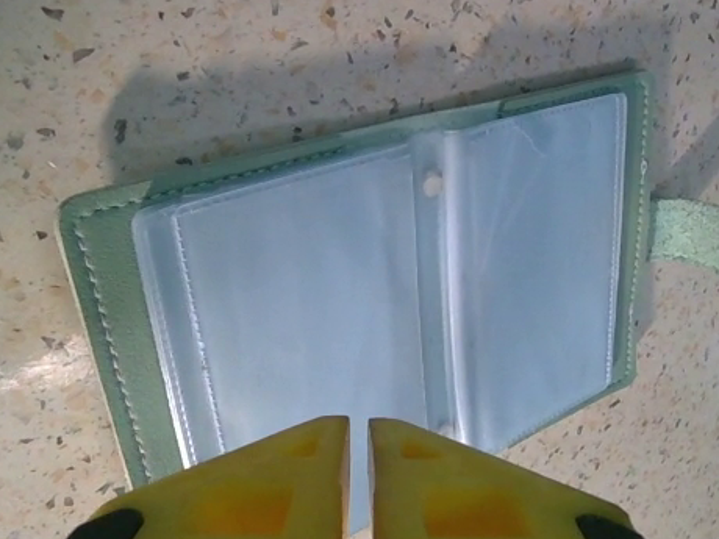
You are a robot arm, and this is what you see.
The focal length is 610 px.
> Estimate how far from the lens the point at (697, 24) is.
18.0 cm
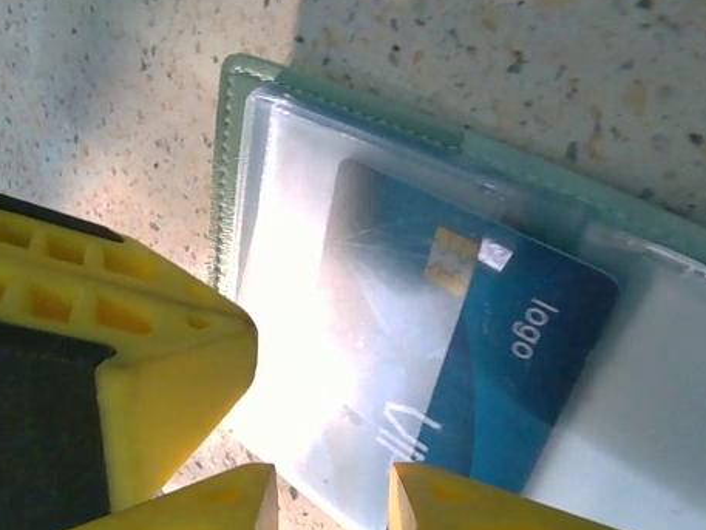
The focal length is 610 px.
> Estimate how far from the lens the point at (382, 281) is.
11.8 cm
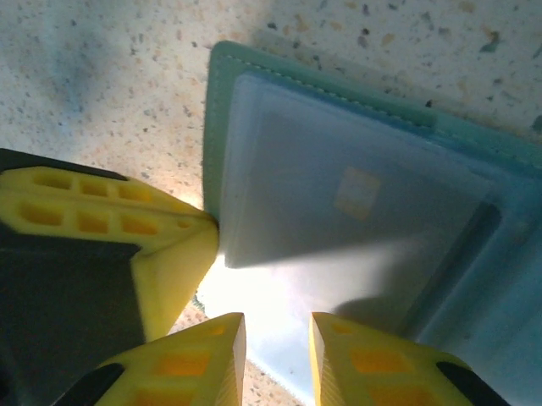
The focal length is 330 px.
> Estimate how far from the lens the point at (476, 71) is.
6.2 cm
